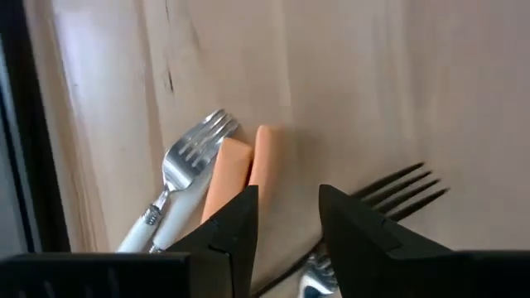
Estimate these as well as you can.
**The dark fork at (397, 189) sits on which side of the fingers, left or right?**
Right

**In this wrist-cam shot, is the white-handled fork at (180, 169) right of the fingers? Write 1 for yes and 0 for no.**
0

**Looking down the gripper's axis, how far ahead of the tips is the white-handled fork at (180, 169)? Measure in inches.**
Approximately 2.0 inches

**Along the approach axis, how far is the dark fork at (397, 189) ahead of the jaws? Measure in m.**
Approximately 0.032 meters

